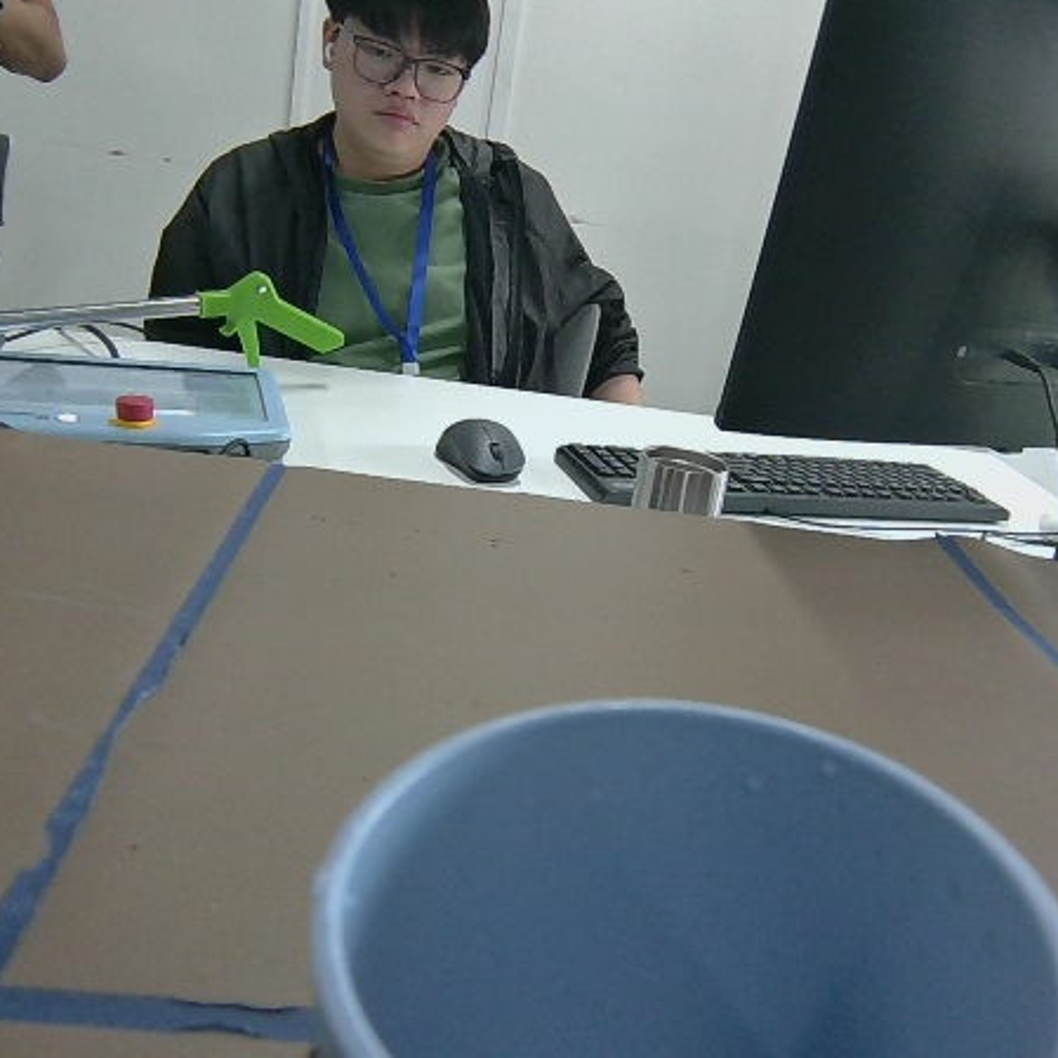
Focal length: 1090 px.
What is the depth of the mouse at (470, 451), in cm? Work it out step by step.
True span ≈ 7.9 cm
Edges: (437, 451), (521, 451)
Span in pixels = 521 − 437 = 84 px
Distance = focal length × true span ÷ span in pixels = 1090 × 7.9 ÷ 84 = 102.5 cm
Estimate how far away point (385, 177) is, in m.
1.38
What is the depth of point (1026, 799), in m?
0.40
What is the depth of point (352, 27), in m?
1.30
